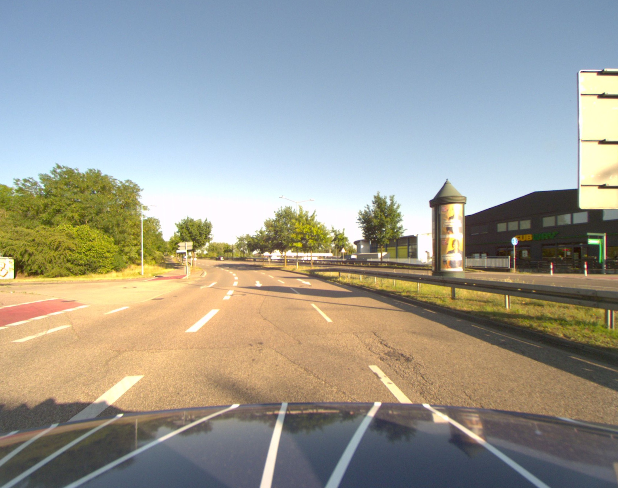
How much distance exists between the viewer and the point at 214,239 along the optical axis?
42477 mm

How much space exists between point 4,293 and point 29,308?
24.9 ft

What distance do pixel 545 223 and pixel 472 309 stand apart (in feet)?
102

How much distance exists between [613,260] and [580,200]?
25.4m

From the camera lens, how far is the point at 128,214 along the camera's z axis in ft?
130

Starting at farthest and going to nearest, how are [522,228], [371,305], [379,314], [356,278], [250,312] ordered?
[522,228], [356,278], [371,305], [250,312], [379,314]

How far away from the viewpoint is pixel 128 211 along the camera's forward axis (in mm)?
40750

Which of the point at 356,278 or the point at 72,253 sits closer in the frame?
the point at 356,278

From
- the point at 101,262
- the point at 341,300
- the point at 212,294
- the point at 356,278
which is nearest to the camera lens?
the point at 341,300

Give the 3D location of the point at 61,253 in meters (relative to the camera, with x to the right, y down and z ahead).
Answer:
(-24.98, 0.94, 25.50)

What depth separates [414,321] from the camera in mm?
7266

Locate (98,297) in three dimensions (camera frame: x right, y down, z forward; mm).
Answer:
(-10472, 2631, 12613)

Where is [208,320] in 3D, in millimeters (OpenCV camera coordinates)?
(-3045, 2290, 7883)

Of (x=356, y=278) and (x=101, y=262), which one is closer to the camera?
(x=356, y=278)

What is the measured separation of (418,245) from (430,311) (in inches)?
1851

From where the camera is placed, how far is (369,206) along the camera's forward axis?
40.2 metres

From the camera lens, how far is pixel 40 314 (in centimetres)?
832

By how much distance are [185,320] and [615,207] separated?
428 inches

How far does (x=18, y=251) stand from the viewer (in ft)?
76.9

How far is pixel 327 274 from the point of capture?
23286mm

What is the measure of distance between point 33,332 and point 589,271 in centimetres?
3615

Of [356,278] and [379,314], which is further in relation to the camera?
[356,278]

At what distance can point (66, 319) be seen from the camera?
25.6ft
